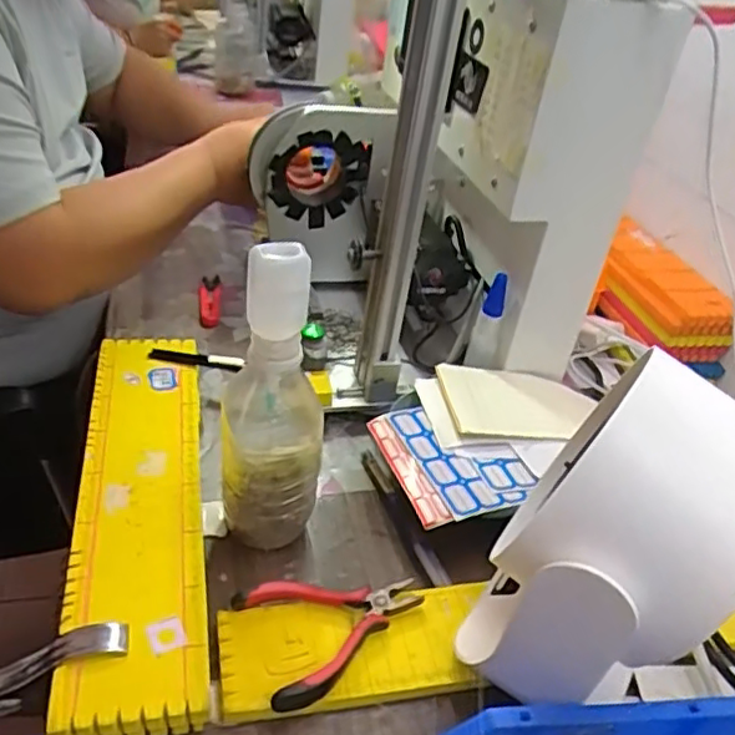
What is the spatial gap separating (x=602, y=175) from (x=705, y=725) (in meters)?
0.356

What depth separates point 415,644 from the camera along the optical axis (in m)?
0.433

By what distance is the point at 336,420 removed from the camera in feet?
2.000

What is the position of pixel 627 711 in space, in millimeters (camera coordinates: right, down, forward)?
(126, 167, 340)

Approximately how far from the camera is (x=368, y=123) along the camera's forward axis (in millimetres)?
683

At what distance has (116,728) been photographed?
0.364m

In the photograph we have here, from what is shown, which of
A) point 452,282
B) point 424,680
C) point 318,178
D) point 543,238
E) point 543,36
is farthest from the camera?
point 318,178

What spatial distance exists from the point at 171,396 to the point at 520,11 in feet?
1.279

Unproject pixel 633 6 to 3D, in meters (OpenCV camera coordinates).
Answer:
(0.169, -0.229, 0.446)

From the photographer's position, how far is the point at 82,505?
472 millimetres

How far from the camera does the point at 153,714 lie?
0.370m

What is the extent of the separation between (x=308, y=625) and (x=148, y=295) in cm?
43.3

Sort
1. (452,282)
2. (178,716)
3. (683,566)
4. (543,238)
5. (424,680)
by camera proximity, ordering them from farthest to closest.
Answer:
1. (452,282)
2. (543,238)
3. (424,680)
4. (178,716)
5. (683,566)

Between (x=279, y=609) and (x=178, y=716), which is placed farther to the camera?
(x=279, y=609)

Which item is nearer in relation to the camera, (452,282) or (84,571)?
(84,571)

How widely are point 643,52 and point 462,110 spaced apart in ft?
0.539

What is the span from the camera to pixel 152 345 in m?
0.634

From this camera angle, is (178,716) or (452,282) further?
(452,282)

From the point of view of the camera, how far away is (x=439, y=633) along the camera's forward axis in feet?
1.444

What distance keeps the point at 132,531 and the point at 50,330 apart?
309 mm

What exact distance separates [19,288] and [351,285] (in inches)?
13.11

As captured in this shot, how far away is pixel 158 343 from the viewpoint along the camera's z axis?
636 millimetres

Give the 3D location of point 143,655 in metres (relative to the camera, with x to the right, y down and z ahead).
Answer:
(-0.125, 0.162, 0.394)
